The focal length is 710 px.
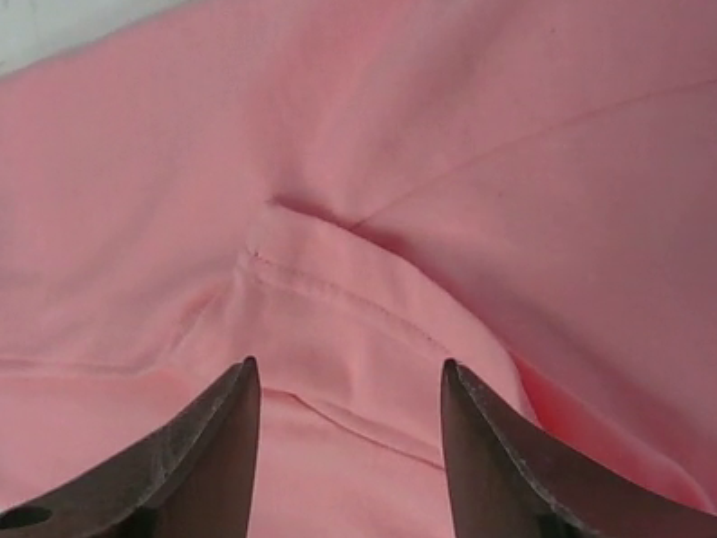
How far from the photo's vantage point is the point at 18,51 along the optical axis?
0.930 feet

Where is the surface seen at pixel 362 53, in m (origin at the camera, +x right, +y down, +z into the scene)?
(0.001, -0.063, 0.207)

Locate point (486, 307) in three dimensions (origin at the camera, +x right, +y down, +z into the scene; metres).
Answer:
(0.037, 0.011, 0.202)

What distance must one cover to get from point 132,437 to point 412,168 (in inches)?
6.72

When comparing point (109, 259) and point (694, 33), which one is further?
point (109, 259)

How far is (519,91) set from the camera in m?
0.186

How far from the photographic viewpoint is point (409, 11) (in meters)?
0.198

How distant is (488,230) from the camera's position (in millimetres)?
198

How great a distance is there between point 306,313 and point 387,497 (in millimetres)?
67

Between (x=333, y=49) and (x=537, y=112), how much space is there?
0.065 meters

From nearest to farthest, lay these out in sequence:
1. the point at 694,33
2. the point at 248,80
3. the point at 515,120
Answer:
the point at 694,33
the point at 515,120
the point at 248,80

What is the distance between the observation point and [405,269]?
0.697 feet

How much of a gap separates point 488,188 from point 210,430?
0.384 feet

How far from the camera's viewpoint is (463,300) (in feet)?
0.675

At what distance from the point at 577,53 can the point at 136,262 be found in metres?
0.172

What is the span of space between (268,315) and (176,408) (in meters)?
0.067

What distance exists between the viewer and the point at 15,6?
0.918 feet

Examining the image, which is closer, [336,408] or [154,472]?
[154,472]

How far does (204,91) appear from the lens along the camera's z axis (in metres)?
0.238

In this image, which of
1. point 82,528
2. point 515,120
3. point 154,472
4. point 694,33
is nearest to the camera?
point 82,528

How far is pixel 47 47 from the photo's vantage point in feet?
0.901

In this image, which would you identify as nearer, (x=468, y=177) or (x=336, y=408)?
(x=468, y=177)

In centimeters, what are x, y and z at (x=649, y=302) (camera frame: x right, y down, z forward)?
(7.4, 0.9, 18.0)
